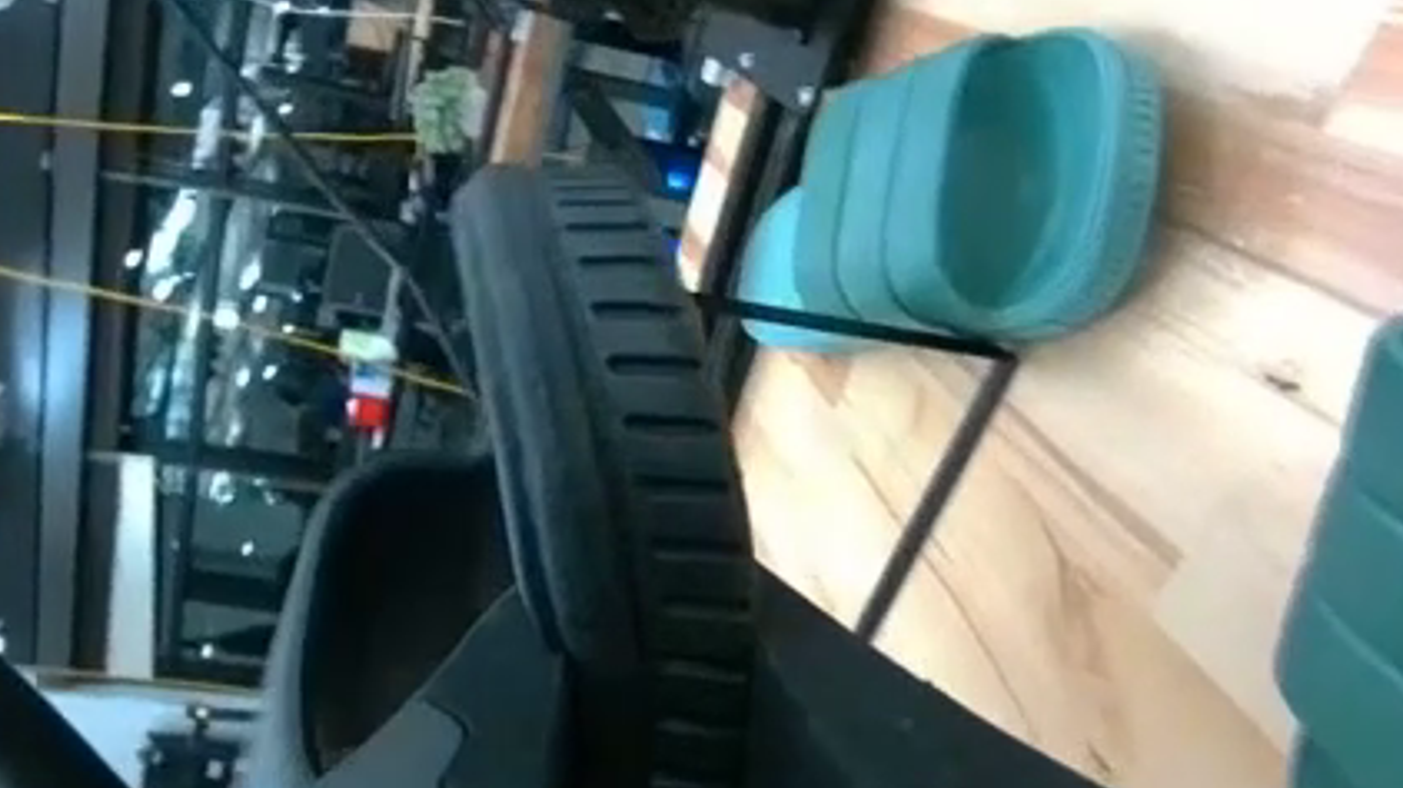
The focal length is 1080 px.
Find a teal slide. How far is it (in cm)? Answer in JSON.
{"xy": [965, 214], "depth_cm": 34.9}
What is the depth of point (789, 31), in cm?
56.0
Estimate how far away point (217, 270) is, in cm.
461.8
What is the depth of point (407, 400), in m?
4.450
